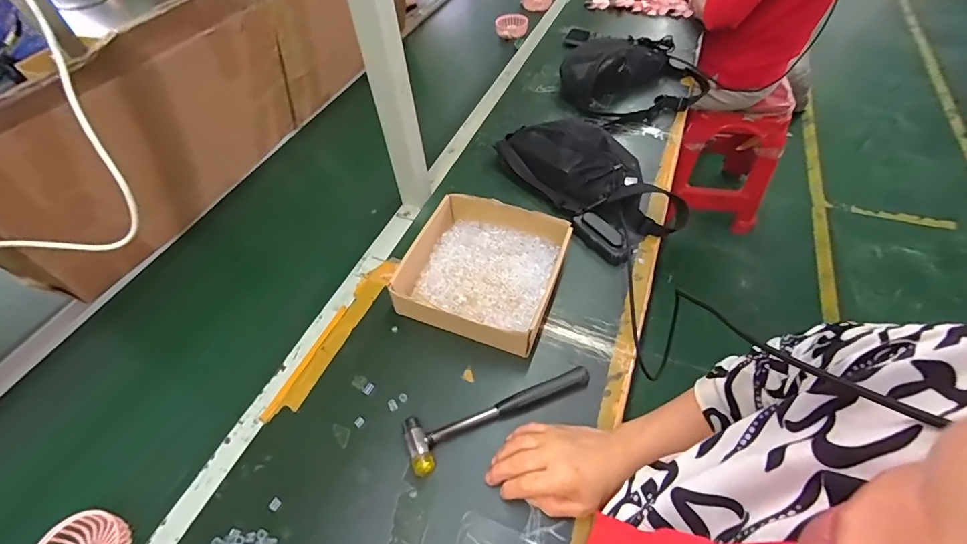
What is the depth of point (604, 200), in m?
0.715
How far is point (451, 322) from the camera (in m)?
0.602
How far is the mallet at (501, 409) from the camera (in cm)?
52.5
